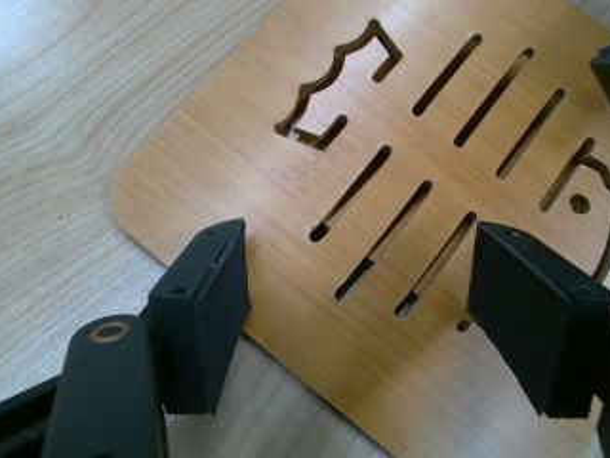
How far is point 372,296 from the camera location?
0.12m

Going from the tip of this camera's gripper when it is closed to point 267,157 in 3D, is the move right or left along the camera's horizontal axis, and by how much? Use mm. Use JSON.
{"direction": "left", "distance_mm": 26}

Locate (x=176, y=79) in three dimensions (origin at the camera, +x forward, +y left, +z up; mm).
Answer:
(134, 41, 48)

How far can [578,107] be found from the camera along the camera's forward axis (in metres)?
0.14

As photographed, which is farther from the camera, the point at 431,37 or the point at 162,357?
the point at 431,37

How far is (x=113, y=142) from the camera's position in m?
0.12

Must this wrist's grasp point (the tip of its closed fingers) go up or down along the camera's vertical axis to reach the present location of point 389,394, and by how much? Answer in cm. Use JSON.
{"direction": "down", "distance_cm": 3.6}

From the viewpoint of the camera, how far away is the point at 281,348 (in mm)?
108

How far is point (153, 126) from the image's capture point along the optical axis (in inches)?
5.01

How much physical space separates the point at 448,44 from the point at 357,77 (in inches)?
1.52

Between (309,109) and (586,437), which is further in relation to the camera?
(309,109)

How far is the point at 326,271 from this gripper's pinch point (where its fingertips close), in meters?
0.01

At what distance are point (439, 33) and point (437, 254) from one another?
3.39 inches

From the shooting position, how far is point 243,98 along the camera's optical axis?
13.0 cm

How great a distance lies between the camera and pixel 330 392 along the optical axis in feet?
0.35

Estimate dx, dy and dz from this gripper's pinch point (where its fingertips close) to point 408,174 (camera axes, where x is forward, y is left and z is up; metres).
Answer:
(0.010, -0.016, 0.024)

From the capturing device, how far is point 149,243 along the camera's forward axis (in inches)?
4.51

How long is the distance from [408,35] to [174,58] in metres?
0.08

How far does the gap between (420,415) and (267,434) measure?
0.04 m

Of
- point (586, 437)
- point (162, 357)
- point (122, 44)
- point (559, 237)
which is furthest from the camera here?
point (122, 44)

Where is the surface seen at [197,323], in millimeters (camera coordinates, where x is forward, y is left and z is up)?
(68, 17, -15)

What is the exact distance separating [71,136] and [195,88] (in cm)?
3.9

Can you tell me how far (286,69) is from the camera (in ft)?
0.44

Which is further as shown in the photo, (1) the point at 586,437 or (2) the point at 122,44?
(2) the point at 122,44

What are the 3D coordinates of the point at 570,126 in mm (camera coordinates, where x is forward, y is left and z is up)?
(140, -93, 36)

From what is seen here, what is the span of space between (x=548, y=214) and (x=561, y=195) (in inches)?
0.70

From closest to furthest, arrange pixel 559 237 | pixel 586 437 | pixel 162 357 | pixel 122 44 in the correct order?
1. pixel 162 357
2. pixel 586 437
3. pixel 559 237
4. pixel 122 44
